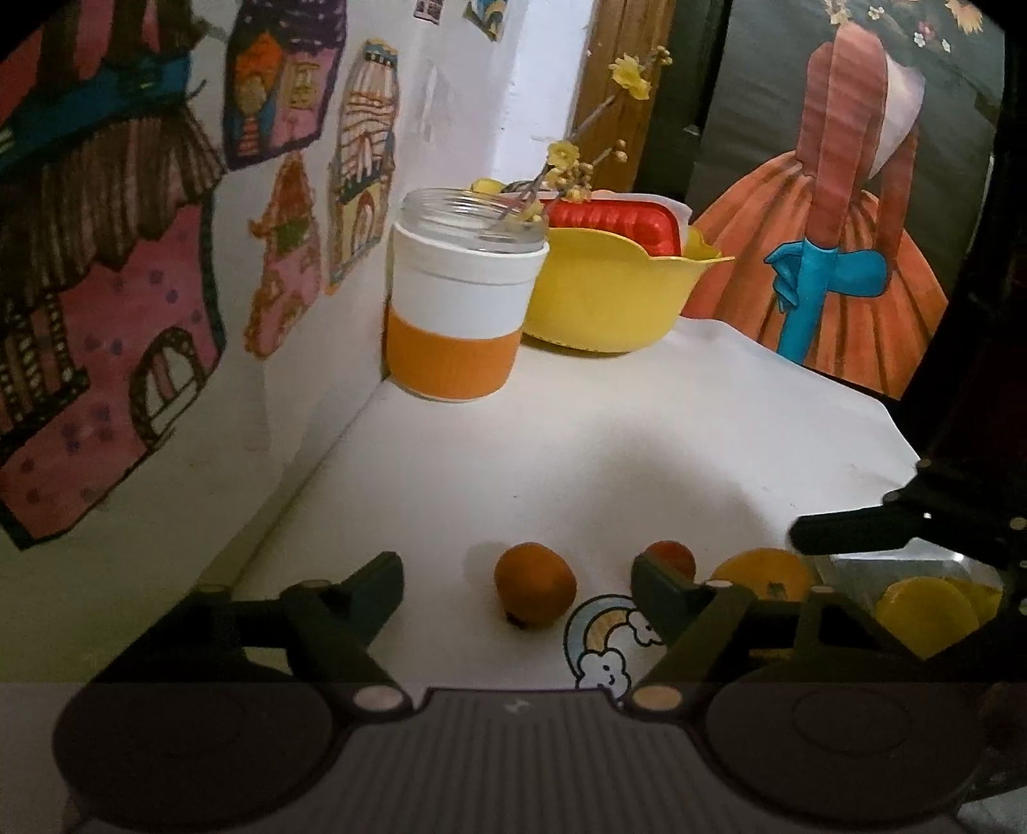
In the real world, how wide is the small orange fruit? 3 cm.
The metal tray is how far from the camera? 22 cm.
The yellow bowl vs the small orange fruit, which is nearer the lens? The small orange fruit.
